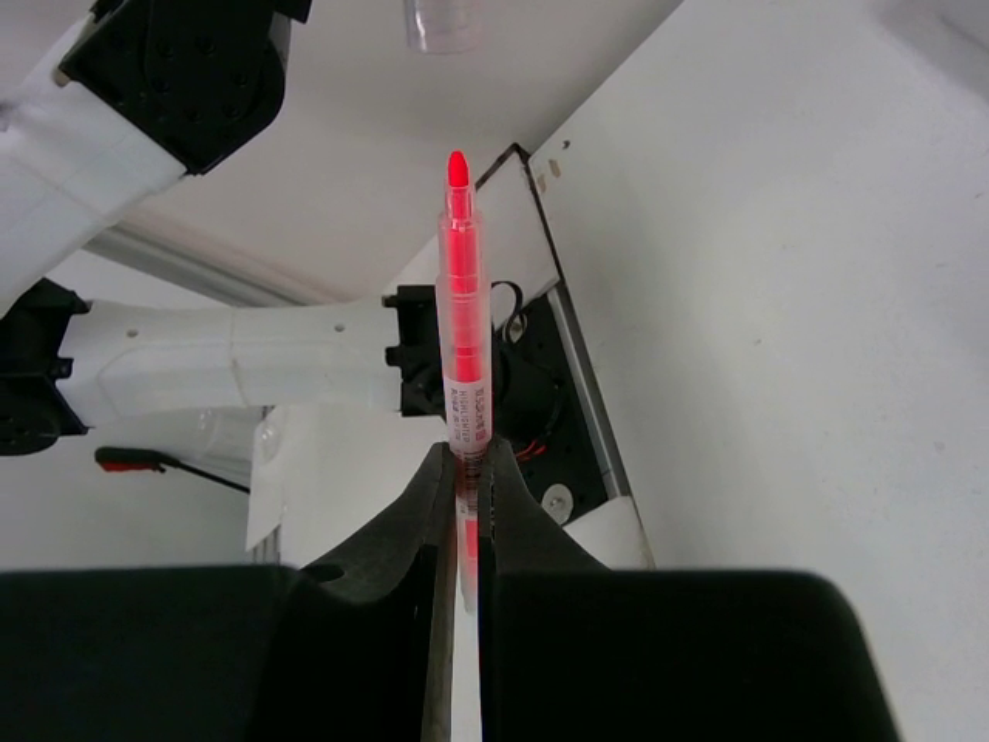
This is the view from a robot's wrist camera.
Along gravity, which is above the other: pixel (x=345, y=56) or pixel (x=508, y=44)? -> pixel (x=345, y=56)
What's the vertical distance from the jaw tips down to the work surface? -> 0.241 m
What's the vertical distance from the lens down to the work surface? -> 0.333 m
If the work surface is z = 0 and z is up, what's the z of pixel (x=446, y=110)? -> 0.091 m
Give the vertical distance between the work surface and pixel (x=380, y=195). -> 0.088 m
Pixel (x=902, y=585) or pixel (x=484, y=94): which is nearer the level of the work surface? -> pixel (x=902, y=585)
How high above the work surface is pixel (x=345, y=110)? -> 0.168 m
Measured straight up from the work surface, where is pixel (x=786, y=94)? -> 0.000 m
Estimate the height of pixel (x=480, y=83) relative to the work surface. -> 0.081 m
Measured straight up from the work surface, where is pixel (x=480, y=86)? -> 0.078 m
